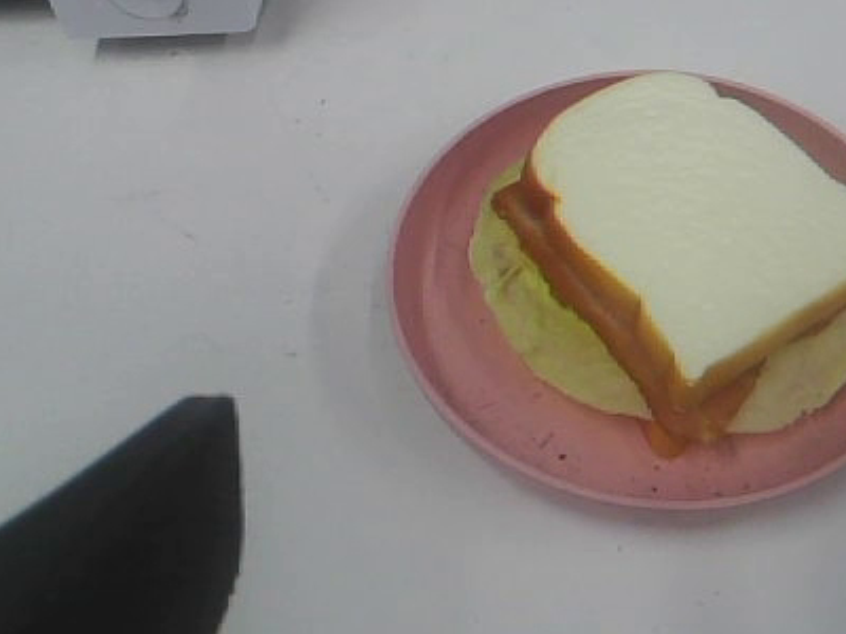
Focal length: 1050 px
Is it a move to the right to line the TCP up with the sandwich at (707,237)? -> yep
From fingertips to the plate at (462,341), what's the distance, in centimeters? -> 29.6
Please report the distance between the lens and the sandwich at (707,237). Measure in centimeters. -> 38.8
